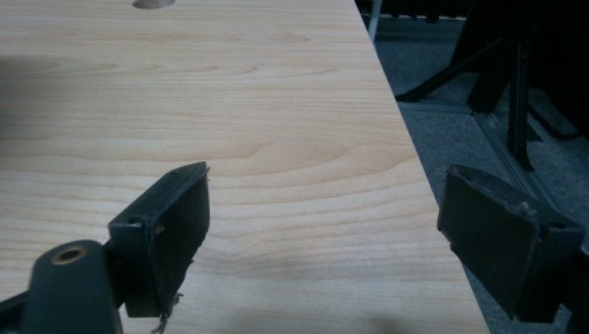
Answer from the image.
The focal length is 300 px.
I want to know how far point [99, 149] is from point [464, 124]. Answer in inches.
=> About 52 inches.
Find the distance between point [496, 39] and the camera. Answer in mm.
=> About 1078 millimeters.
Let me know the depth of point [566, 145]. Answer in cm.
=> About 113 centimeters.
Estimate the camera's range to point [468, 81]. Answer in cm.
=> About 144 centimeters.
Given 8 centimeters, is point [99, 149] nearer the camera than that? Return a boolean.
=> False
